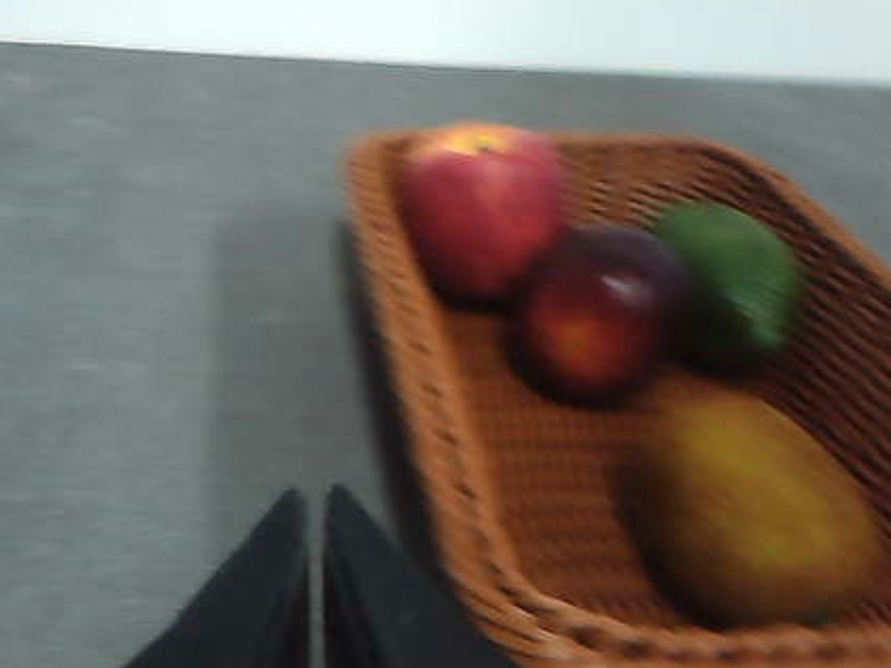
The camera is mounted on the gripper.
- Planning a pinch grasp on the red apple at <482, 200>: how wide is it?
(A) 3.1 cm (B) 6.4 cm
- B
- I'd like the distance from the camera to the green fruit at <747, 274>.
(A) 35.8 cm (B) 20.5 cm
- A
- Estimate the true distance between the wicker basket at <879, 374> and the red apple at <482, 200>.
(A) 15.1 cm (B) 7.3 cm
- A
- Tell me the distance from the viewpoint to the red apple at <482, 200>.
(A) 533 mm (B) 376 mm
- B
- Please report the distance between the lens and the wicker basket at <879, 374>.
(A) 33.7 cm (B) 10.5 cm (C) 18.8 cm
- A
